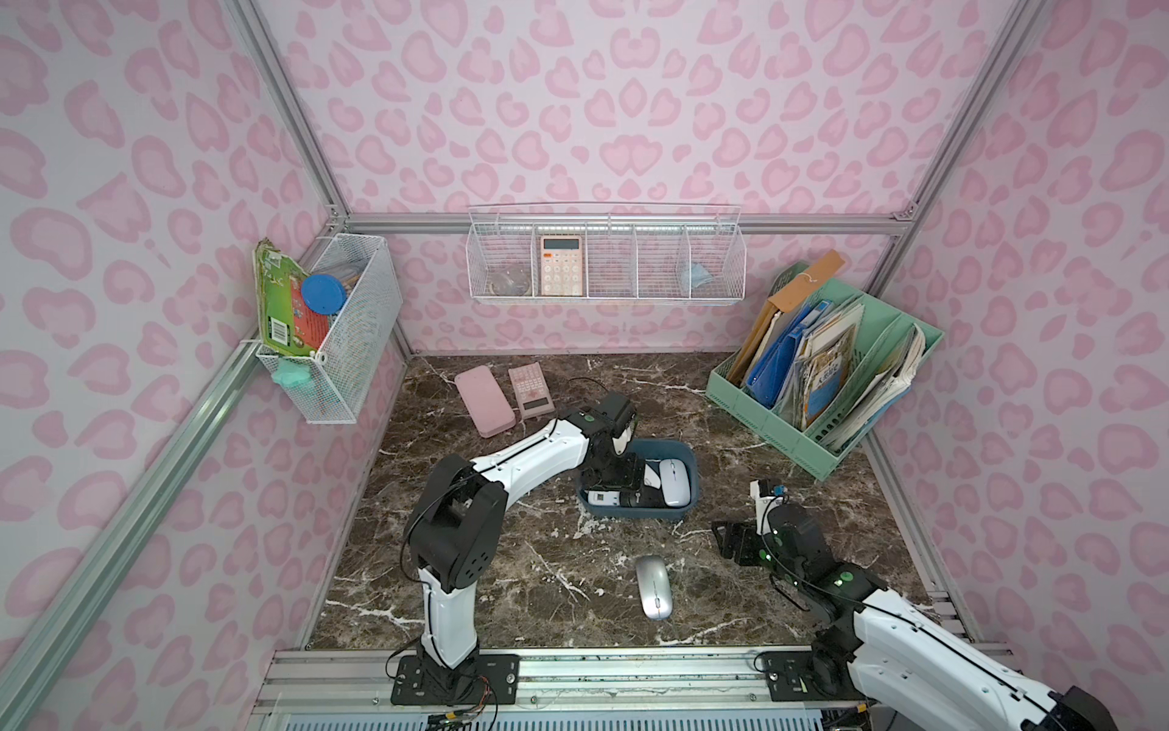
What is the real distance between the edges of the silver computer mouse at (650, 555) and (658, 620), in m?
0.117
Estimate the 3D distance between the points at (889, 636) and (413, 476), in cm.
88.8
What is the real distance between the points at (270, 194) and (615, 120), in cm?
62.1
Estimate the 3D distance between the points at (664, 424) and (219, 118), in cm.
95.4
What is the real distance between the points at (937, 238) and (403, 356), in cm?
127.8
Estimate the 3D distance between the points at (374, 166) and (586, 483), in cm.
74.1
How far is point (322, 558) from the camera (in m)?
0.914
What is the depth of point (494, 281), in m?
0.967
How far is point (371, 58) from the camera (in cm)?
76.1
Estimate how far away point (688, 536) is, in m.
0.906
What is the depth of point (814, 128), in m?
0.853
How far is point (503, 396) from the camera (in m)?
1.114
